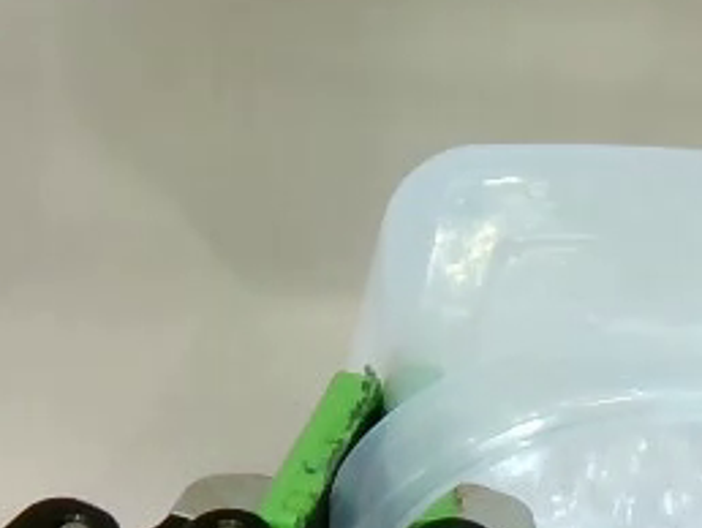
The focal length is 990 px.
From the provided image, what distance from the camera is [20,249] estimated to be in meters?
0.307

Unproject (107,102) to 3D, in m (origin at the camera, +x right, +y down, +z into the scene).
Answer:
(-0.072, -0.047, 0.283)

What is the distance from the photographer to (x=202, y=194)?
0.998ft

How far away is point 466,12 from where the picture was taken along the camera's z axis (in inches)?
11.10

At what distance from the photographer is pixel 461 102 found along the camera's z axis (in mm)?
298

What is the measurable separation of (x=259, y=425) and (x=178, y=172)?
0.109m

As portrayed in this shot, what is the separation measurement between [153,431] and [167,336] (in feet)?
0.148

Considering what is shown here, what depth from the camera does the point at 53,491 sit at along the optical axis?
368 mm

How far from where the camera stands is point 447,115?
300 mm

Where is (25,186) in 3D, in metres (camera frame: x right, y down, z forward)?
(-0.101, -0.023, 0.294)

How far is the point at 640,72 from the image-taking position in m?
0.300

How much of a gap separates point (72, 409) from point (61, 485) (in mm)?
41

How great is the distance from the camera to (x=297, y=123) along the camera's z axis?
11.61 inches

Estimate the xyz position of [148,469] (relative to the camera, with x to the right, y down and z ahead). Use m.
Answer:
(-0.077, 0.079, 0.367)

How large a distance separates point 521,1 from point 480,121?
0.040 metres

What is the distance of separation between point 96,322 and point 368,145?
0.110 meters

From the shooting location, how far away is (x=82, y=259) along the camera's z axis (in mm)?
312
